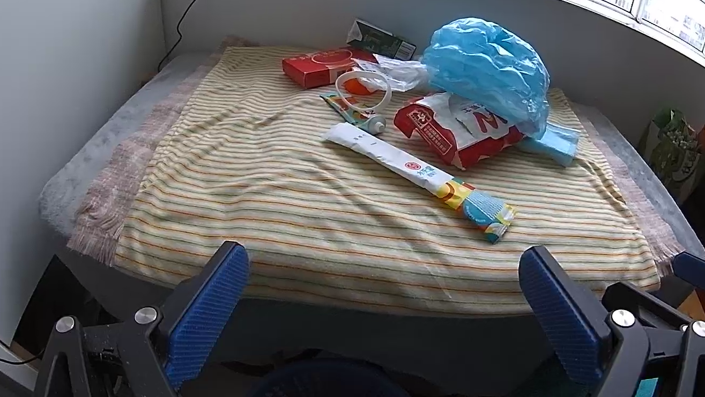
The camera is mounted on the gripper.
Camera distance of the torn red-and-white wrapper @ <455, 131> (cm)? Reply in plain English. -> The z-distance from the camera to the torn red-and-white wrapper @ <455, 131> is 33 centimeters.
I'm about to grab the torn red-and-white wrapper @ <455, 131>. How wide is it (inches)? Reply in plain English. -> The torn red-and-white wrapper @ <455, 131> is approximately 4 inches in width.
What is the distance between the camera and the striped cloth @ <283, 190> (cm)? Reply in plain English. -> The striped cloth @ <283, 190> is at a depth of 27 centimeters.
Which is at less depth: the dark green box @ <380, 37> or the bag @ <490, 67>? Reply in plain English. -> Of the dark green box @ <380, 37> and the bag @ <490, 67>, nearest the camera position is the bag.
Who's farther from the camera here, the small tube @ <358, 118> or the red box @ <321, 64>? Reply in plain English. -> As for the small tube @ <358, 118> and the red box @ <321, 64>, the farther away is the red box.
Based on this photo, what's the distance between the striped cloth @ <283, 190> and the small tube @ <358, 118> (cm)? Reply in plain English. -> Measured in 3D, the distance from the striped cloth @ <283, 190> to the small tube @ <358, 118> is 13 centimeters.
